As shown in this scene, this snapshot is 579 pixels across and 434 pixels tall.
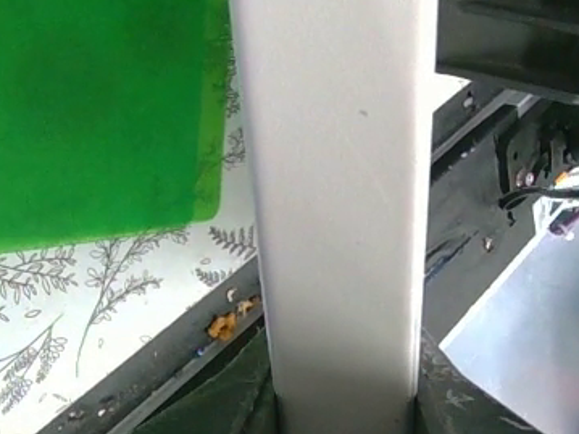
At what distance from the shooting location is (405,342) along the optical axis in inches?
3.62

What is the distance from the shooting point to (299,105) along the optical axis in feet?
0.251

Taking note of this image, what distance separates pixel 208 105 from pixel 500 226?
27.9cm

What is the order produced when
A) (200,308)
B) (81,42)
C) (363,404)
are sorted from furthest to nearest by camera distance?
1. (200,308)
2. (81,42)
3. (363,404)

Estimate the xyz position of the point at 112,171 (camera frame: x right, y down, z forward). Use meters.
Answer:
(-0.068, -0.017, 0.278)

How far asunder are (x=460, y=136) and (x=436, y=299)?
0.110 metres

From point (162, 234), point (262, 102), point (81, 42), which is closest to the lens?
point (262, 102)

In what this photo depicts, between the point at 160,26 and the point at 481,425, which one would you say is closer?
the point at 481,425

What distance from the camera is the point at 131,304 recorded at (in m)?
0.299

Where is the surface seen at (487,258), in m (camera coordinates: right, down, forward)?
(0.145, 0.031, 0.495)

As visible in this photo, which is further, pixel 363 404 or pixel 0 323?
pixel 0 323

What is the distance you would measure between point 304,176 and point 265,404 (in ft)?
0.112

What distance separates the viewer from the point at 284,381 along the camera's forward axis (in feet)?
0.318

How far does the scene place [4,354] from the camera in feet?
0.868

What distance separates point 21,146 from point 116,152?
1.45 inches

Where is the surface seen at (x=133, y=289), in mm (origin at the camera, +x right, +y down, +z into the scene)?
(-65, 31, 297)

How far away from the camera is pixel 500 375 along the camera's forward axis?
0.567 meters

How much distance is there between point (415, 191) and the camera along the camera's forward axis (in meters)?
0.080

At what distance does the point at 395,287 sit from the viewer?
0.287ft

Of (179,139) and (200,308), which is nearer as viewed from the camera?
(179,139)

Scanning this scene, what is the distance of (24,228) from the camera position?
0.849ft

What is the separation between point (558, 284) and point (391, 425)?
55.6 centimetres

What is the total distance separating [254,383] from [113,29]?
196 mm
